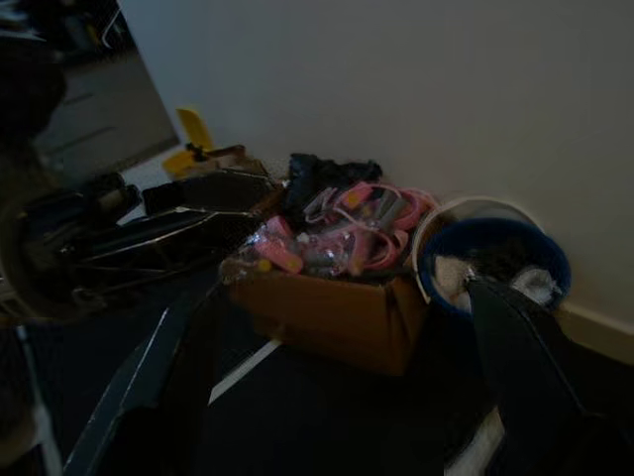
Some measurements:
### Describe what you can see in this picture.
A cardboard box filled with pink items in clear plastic sits on a dark floor near a pale wall. To its right is a round blue container with dark and whitish things inside, and something yellow is visible behind the box to the left. Dark gripper parts show at the bottom of the view.

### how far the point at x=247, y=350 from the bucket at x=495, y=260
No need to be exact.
Roughly 0.66 m in a straight line.

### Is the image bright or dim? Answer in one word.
Dim

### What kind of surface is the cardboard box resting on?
It is resting on a dark floor with a pale line on it.

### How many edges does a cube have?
A cube has twelve edges.

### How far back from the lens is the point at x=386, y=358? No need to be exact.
The point at x=386, y=358 sits about 0.84 m away.

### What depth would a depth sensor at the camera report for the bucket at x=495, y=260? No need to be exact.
I'd say 0.80 m.

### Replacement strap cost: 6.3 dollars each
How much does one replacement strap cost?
One replacement strap costs 6.3 dollars.

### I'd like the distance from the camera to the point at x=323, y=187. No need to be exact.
Its depth is about 1.01 m.

